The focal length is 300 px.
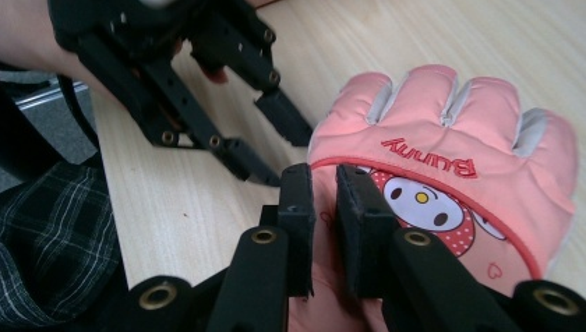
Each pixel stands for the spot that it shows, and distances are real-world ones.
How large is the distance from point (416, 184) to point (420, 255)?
0.162 feet

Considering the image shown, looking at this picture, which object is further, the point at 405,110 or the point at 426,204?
the point at 405,110

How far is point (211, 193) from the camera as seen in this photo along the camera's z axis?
0.209m

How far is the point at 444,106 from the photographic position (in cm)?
13.9

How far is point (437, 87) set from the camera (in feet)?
0.489

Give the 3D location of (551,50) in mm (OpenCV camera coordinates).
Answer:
(203, -90, 236)

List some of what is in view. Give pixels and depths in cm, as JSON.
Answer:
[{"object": "pink glove", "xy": [449, 172], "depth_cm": 10.5}]

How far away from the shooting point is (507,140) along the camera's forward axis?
0.121m

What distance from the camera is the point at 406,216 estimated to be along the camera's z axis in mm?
99

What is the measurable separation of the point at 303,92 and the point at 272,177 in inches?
3.66

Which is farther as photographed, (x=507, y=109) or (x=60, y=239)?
(x=60, y=239)

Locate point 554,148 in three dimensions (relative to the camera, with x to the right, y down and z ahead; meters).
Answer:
(0.101, -0.007, 0.116)

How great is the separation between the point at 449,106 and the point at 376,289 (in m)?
0.105

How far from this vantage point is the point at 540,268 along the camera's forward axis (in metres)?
0.091

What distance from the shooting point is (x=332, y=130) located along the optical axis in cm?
13.1

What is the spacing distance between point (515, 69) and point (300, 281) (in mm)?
251

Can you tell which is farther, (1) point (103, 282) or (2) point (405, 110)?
(1) point (103, 282)

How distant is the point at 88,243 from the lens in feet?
0.863
